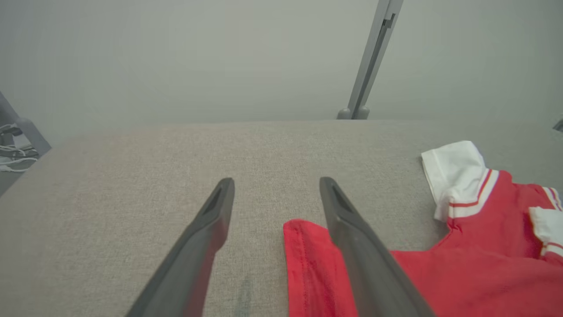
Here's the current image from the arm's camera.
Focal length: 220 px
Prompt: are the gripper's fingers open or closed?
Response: open

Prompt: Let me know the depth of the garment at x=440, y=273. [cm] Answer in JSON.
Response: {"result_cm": 16.8}

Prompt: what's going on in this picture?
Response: a gripper's two dark fingers are over a speckled beige surface where a red piece of clothing with white trim is spread out, with a plain pale grey background behind.

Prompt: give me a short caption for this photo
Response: robot gripper above a red and white garment

